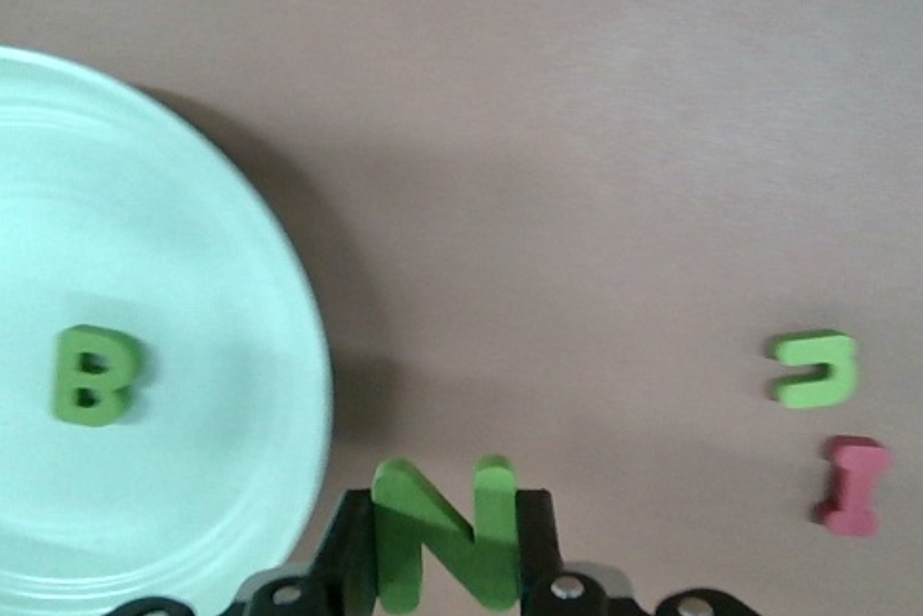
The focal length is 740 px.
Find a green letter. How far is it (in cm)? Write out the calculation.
Position in the image: (98, 359)
Endpoints: (93, 426), (101, 329)
Size in pixels = √((101 − 93)² + (426 − 329)²) = 97 px
Actual size ≈ 3.2 cm
Depth = focal length × actual size / size in pixels = 740 × 3.2 / 97 = 24.4 cm
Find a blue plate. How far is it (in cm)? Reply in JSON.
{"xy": [52, 203], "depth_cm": 23.1}
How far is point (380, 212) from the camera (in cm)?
23.6
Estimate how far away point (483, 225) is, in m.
0.236
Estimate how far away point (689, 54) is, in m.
0.226
